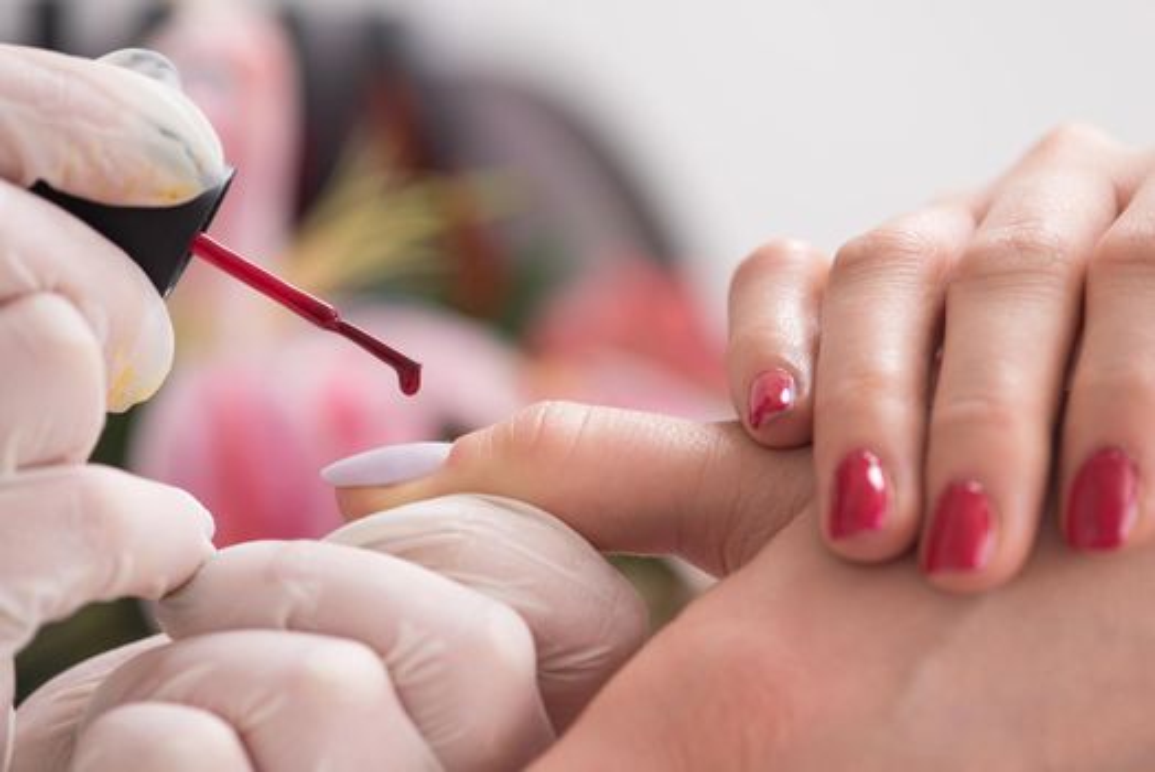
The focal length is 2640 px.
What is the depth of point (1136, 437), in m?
0.36
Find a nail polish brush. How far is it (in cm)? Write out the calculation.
Pixel: (190, 239)
Edges: (40, 181), (419, 367)
Span in the image = sqrt((419 - 40)**2 + (367 - 181)**2) = 422 px
Real span ~ 5.6 cm
Distance = focal length * real span / span in the image = 2640 * 5.6 / 422 = 35.0 cm
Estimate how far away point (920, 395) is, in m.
0.38
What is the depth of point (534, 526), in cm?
38.6
